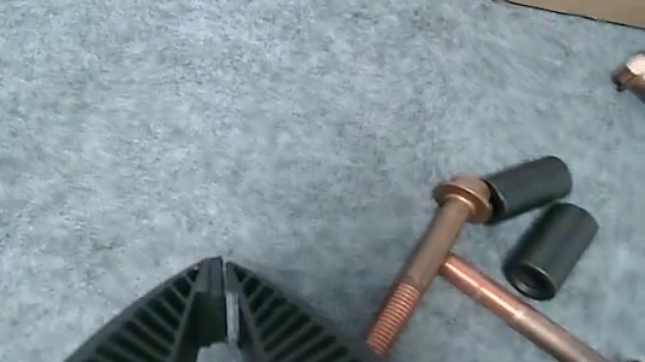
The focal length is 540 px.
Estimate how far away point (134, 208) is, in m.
0.185
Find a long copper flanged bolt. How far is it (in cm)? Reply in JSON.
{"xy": [418, 272], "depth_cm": 18.1}
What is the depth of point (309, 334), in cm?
10.4
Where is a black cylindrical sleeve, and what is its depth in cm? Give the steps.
Location: (548, 249)
Opposite edges: (520, 291), (580, 208)
Size in pixels = √((580 - 520)² + (291 - 208)²) = 102 px
True size ≈ 3.7 cm
Distance from the camera = focal length × true size / size in pixels = 540 × 3.7 / 102 = 19.6 cm
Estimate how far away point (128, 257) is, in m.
0.177
